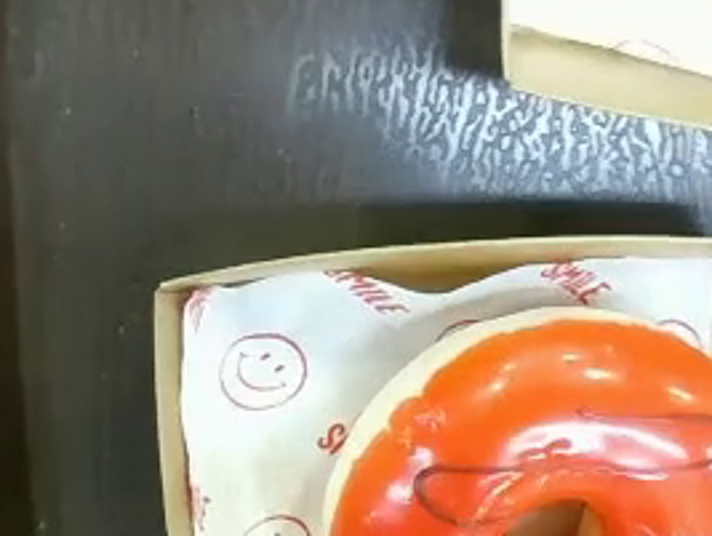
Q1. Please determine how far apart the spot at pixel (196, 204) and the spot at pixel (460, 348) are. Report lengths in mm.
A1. 62 mm

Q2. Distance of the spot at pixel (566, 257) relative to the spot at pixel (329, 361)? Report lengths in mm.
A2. 52 mm

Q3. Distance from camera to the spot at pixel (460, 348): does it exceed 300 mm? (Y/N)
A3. N

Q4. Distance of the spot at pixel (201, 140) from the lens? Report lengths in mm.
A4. 195 mm

